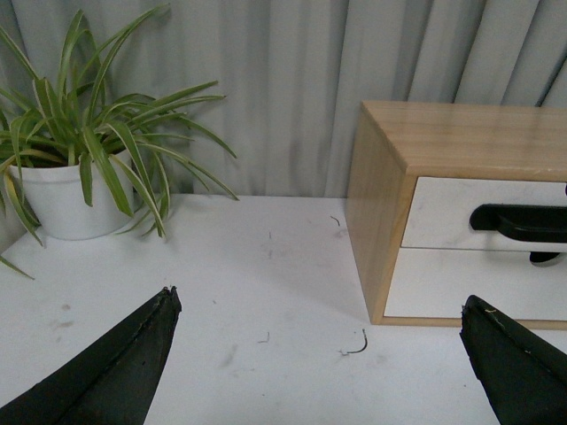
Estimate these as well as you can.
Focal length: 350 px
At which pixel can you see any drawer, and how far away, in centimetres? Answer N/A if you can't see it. (x=443, y=212), 34.2 cm
